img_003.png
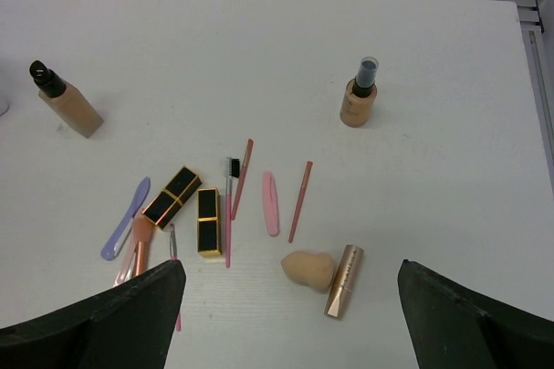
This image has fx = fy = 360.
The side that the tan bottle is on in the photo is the left.
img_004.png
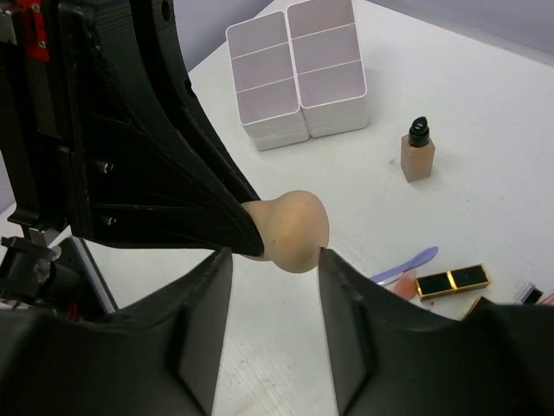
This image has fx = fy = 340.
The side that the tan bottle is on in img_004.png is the right.
